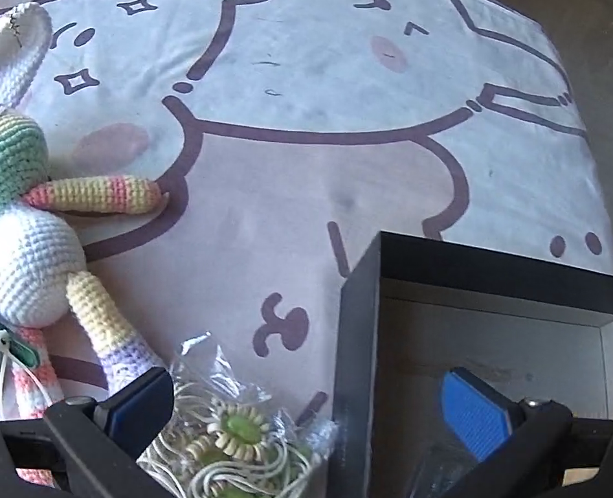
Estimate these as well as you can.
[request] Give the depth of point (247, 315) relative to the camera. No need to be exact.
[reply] Approximately 24 centimeters.
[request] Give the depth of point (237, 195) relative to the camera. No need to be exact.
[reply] Approximately 27 centimeters.
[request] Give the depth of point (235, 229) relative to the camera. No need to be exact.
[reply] Approximately 26 centimeters.
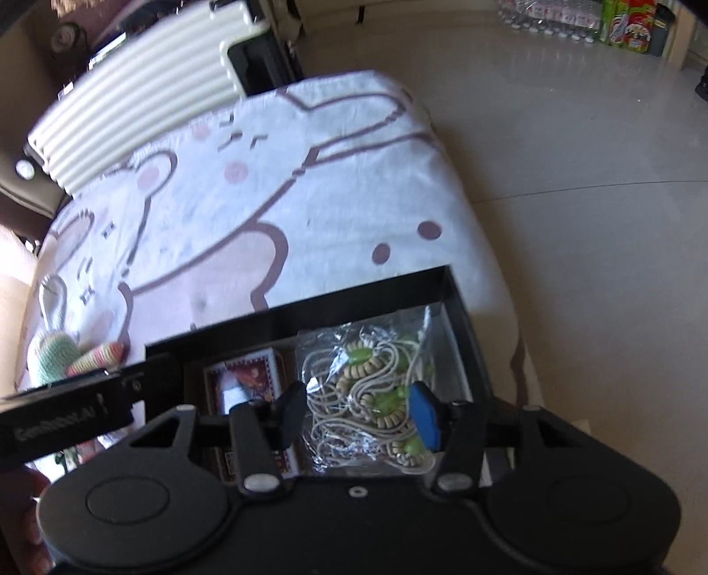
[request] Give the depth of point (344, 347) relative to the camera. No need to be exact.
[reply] Approximately 19 centimeters.
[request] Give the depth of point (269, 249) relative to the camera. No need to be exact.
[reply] Approximately 26 centimeters.
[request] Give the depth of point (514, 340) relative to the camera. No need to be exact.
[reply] Approximately 22 centimeters.
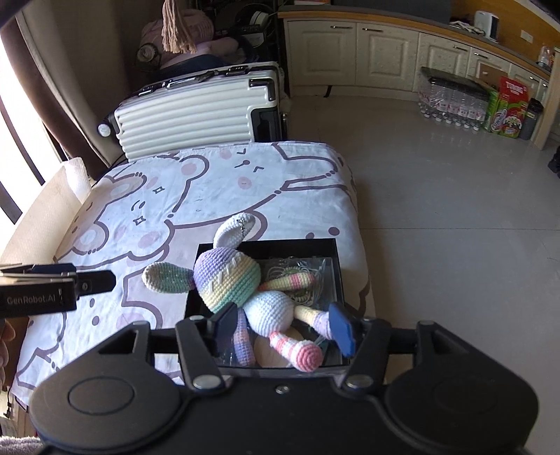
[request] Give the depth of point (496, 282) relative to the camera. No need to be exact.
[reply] Approximately 52 centimeters.
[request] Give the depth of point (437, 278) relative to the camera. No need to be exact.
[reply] Approximately 54 centimeters.
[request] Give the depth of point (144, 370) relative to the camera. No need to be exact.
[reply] Approximately 6 centimeters.
